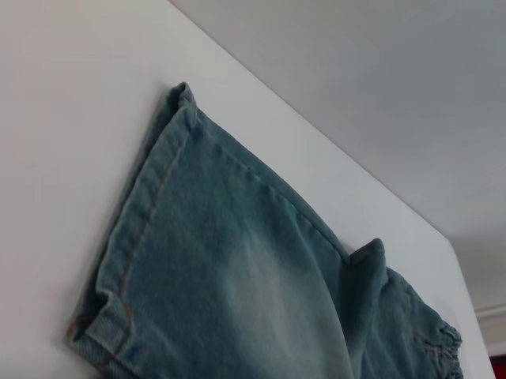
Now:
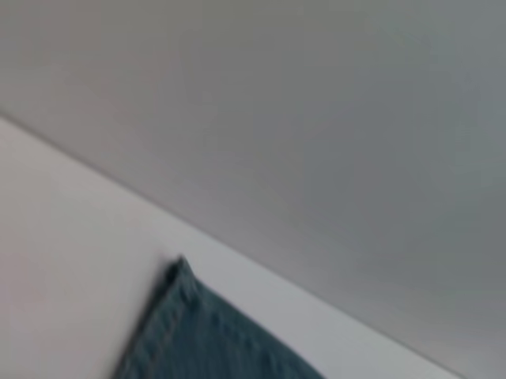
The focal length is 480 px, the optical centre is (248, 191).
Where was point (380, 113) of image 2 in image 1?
out of view
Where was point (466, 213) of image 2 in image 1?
[471, 22]
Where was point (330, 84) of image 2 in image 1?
out of view
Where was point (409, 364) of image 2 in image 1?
[382, 193]
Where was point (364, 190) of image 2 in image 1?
out of view
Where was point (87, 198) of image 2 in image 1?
out of view
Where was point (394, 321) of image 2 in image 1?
[375, 148]
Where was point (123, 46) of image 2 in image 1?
out of view
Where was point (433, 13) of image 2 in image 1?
out of view
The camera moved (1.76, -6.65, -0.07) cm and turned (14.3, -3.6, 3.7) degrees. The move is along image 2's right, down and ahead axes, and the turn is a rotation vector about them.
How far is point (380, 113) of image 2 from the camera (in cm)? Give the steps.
Same point in image 1: out of view, so can't triangulate
Estimated depth: about 30.6 cm
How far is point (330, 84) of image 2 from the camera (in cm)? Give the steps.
Same point in image 1: out of view, so can't triangulate
Estimated depth: about 28.6 cm
